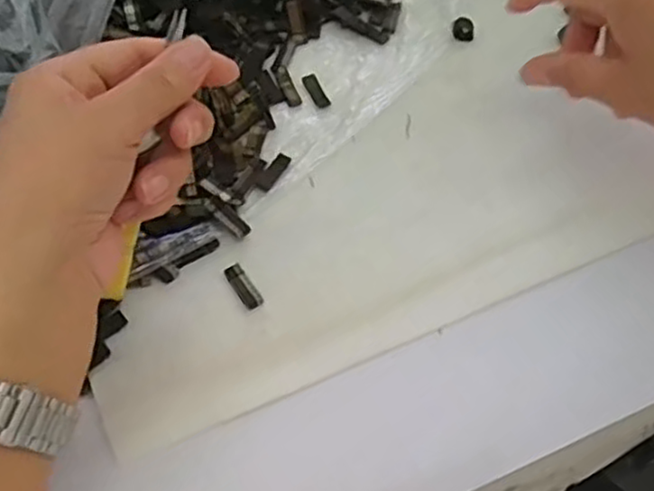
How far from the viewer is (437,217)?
1.303 ft

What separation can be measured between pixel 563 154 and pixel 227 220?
8.05 inches

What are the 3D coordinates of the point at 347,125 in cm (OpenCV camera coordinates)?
(1.3, -7.6, 43.9)

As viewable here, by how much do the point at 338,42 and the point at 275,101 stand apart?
6.6 cm

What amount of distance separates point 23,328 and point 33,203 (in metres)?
0.047

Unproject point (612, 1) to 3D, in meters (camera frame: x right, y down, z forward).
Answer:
(0.139, -0.118, 0.332)

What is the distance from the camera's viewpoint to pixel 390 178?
412 millimetres

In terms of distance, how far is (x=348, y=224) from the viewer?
39.4 cm

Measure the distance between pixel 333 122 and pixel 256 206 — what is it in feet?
0.263

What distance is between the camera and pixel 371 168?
41.7 centimetres

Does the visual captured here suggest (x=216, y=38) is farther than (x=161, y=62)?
Yes

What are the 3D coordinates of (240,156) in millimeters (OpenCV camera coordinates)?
(-52, -54, 422)

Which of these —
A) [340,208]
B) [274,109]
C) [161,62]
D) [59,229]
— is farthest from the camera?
[274,109]

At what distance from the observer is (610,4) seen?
33.4cm

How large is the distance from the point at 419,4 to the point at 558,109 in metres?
0.135

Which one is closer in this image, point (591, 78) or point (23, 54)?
point (23, 54)

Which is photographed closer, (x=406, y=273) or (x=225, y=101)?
(x=406, y=273)

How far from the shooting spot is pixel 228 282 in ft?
1.244

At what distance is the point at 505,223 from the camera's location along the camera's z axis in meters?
0.396

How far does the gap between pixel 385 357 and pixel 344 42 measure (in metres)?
0.231

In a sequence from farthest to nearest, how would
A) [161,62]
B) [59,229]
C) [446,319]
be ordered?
1. [446,319]
2. [161,62]
3. [59,229]

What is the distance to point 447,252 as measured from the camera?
384mm

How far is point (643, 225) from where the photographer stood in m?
0.405
